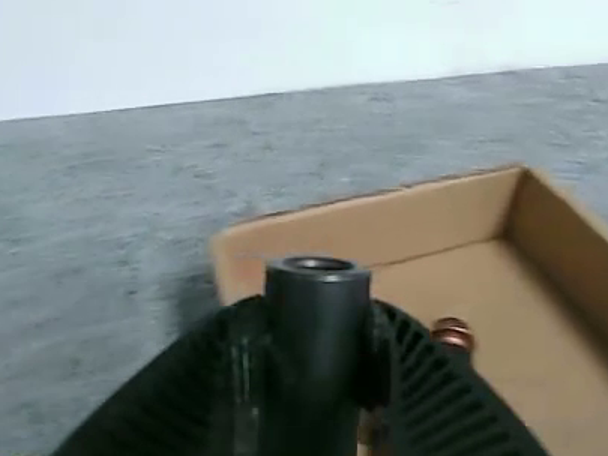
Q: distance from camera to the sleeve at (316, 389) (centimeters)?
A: roughly 11.7 centimeters
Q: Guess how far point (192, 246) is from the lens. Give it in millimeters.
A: roughly 326 millimeters
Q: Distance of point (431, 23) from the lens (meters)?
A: roughly 0.437 meters
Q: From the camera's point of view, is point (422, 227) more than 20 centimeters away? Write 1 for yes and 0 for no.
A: 1
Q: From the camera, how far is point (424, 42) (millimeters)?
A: roughly 445 millimeters
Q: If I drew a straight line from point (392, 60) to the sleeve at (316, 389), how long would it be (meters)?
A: roughly 0.365 meters
